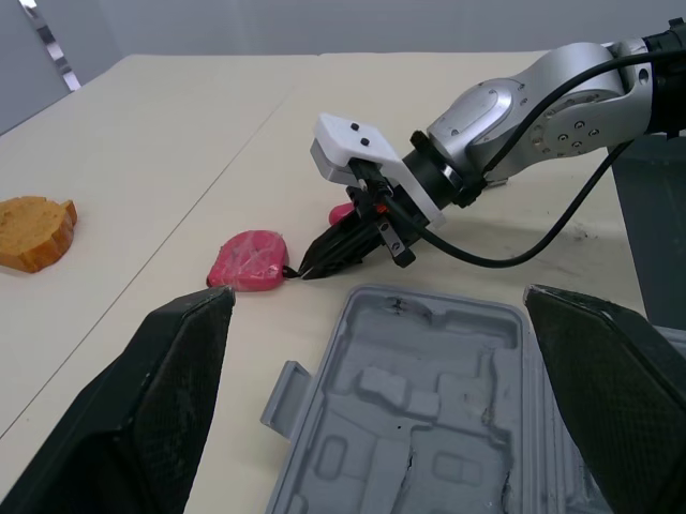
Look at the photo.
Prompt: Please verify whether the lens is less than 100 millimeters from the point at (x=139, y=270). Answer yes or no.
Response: No.

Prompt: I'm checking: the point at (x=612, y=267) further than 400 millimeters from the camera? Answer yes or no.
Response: No.

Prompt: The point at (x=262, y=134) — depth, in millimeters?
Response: 509 millimeters.

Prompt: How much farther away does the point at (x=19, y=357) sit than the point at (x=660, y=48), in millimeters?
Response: 92 millimeters.

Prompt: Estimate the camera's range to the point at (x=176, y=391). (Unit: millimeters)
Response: 68 millimeters.

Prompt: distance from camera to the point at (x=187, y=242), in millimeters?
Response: 382 millimeters.

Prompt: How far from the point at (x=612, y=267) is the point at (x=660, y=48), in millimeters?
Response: 148 millimeters.

